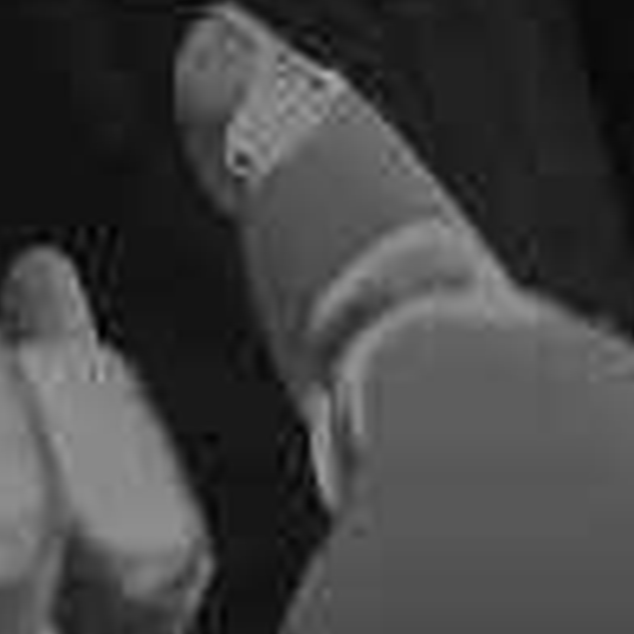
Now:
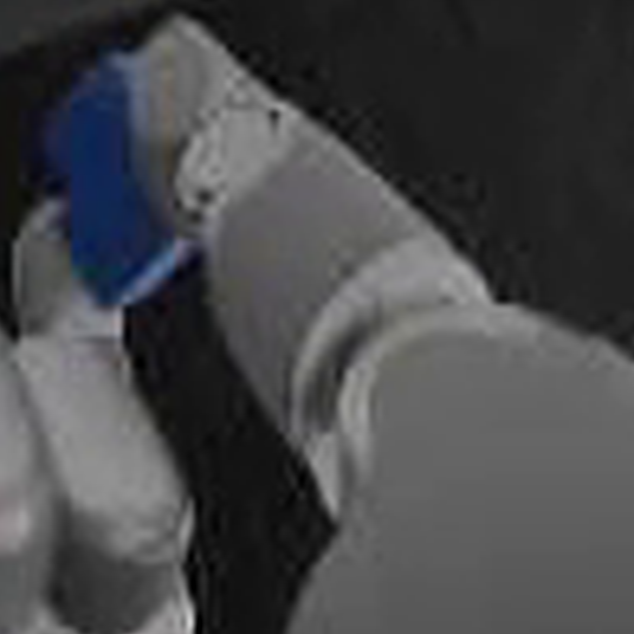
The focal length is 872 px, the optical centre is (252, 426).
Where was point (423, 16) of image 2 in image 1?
[394, 86]
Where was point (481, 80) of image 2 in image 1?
[441, 162]
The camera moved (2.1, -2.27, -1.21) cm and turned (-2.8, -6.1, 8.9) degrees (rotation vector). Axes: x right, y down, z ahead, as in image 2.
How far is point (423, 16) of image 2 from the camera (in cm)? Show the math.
In image 1: (394, 86)
Lens distortion: too large to triangulate
Depth: about 129.6 cm
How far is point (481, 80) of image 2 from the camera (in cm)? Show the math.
In image 1: (441, 162)
Lens distortion: too large to triangulate
Depth: about 139.5 cm
